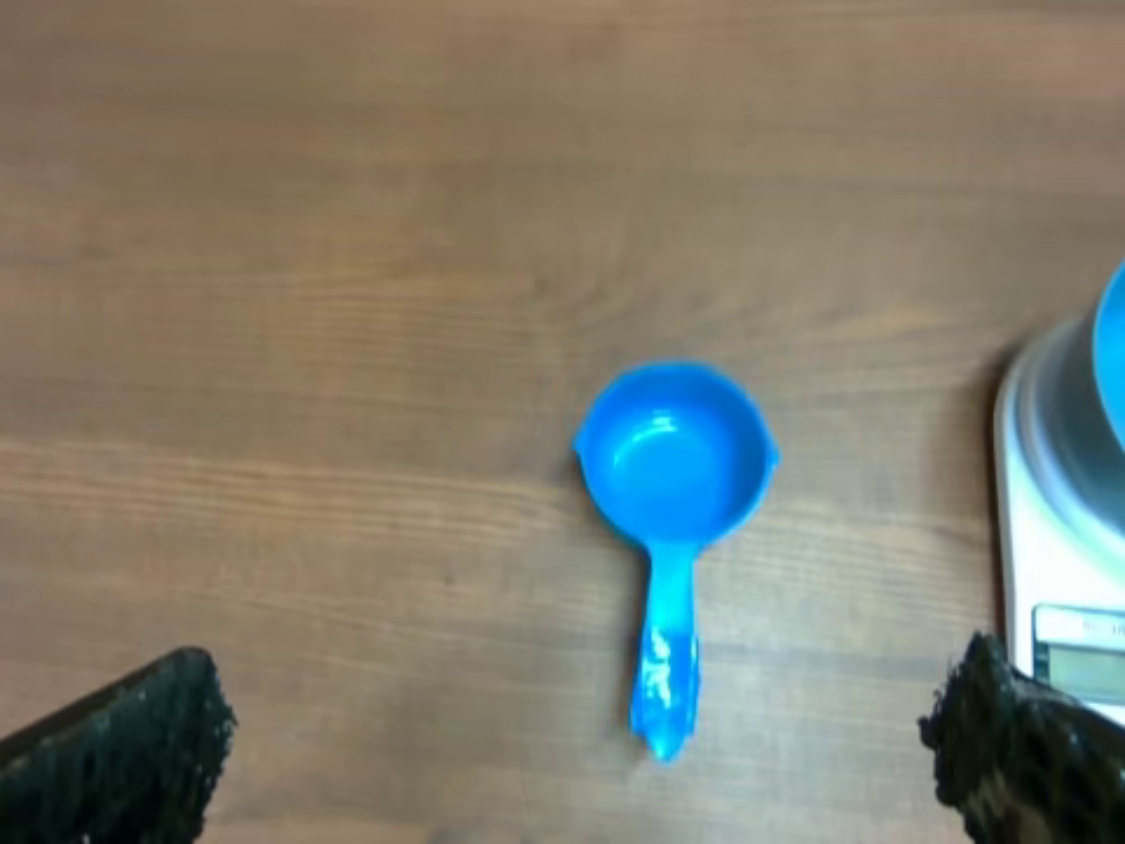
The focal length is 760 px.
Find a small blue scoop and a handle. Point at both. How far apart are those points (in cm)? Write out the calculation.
Small blue scoop: pixel (676, 448), depth: about 39.3 cm
Handle: pixel (666, 690), depth: about 30.9 cm
Gap in the image plane: about 9.6 cm
Depth gap = 39.3 - 30.9 = 8.4 cm
Total distance = sqrt(gap in the image plane^2 + depth gap^2) = sqrt(9.6^2 + 8.4^2) = 12.8 cm
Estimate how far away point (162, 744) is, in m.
0.083
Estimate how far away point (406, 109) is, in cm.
48.4
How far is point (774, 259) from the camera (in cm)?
44.1
